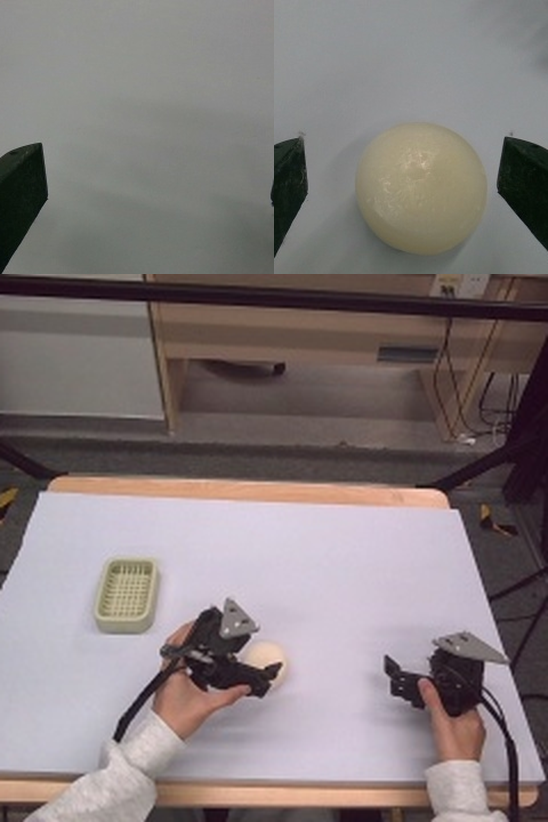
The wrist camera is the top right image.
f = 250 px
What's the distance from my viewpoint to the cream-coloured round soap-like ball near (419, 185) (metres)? 0.116 m.
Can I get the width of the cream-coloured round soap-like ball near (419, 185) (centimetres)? 6.2 cm.
